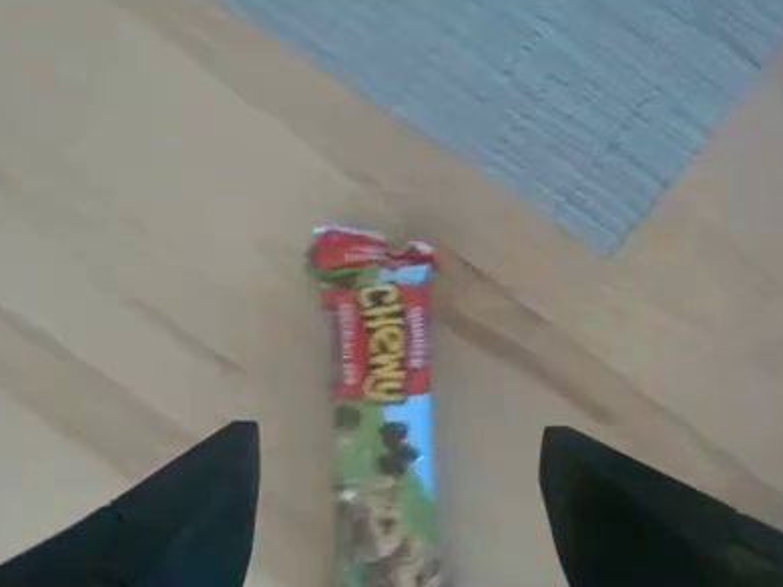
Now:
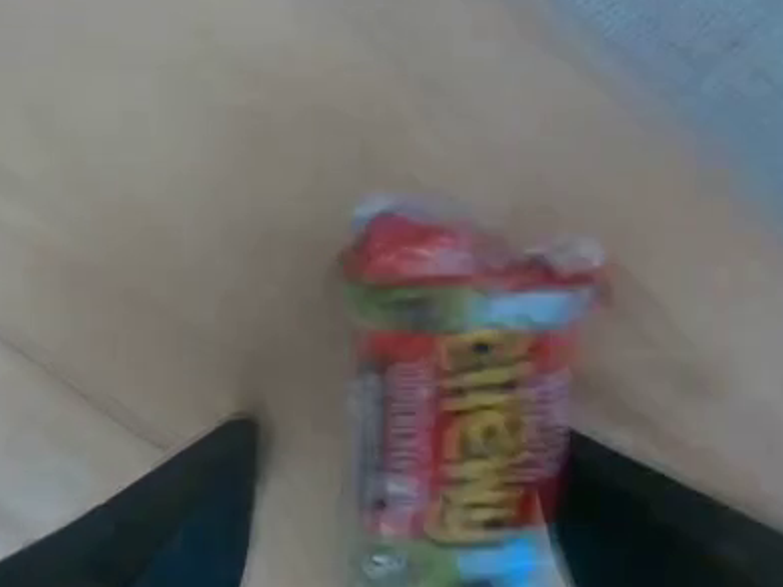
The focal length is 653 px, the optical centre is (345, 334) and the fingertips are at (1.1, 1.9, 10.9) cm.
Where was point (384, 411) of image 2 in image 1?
[336, 329]
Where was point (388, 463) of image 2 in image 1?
[340, 358]
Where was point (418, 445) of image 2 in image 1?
[354, 346]
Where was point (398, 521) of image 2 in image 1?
[347, 389]
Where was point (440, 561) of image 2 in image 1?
[369, 413]
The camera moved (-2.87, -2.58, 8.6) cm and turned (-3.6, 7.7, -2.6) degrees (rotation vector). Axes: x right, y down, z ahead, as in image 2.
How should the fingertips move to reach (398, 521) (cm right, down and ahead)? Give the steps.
Same point in image 1: (347, 389)
Lens distortion: small
With the camera's turn undone = (347, 389) rotated by (3.6, -7.7, 2.6) degrees = (257, 346)
Shift in y = 346 - 521 = -175 px
Pixels from centre = 346 - 334 = 12 px
Depth = (focal length * move down - pixels from centre * move ahead) / shift = (653 * (-2.58) - 12 * 8.6) / (-175) = (-1684.74 - 103.2) / (-175) = -1787.94 / (-175) = 10.2 cm
Right of the camera = (x - centre x) * depth / focal length = (398 - 345) * 10.2 / 653 = 0.8 cm
Down from the camera = (y - centre y) * depth / focal length = (521 - 334) * 10.2 / 653 = 2.9 cm
From the fingertips = (right, down, depth) - fingertips = (0.8, 2.9, 10.2) - (1.1, 1.9, 10.9) = (-0.3, 1.0, -0.7) cm
Would closing now pinch that exact spot? yes
